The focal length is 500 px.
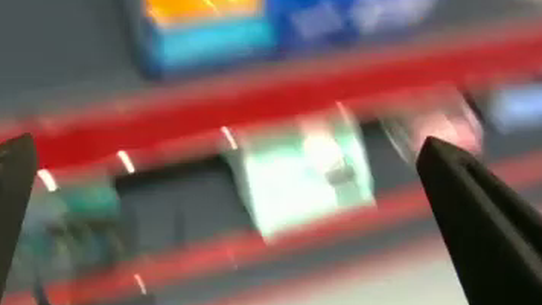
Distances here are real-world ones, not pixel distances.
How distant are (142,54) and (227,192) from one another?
0.46m

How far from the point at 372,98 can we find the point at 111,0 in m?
0.17

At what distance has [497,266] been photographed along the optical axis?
0.10 meters

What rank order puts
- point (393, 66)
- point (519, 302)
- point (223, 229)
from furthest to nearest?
point (223, 229), point (393, 66), point (519, 302)

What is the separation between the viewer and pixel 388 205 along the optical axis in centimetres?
77.8

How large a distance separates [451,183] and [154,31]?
162mm

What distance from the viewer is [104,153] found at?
0.878 feet

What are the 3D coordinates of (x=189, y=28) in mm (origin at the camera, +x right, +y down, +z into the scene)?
(-39, -59, 234)

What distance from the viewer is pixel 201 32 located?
9.44 inches

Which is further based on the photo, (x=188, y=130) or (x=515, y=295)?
(x=188, y=130)

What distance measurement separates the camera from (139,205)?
0.68 meters

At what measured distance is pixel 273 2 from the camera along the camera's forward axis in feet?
0.81

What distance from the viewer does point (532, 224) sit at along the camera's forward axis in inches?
3.83

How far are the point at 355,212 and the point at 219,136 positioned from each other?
0.47 m

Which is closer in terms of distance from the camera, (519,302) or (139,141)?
(519,302)

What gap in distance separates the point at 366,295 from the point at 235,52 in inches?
38.73

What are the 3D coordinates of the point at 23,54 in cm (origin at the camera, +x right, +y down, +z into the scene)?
(-13.5, -5.4, 25.6)

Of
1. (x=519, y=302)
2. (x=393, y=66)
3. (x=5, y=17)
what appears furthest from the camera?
(x=393, y=66)

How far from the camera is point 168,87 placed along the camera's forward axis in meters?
0.27

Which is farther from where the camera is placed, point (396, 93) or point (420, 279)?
point (420, 279)

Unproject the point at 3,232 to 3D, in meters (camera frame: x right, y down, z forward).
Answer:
(-0.055, 0.016, 0.094)

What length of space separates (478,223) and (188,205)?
619mm

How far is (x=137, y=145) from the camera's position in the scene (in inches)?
10.83
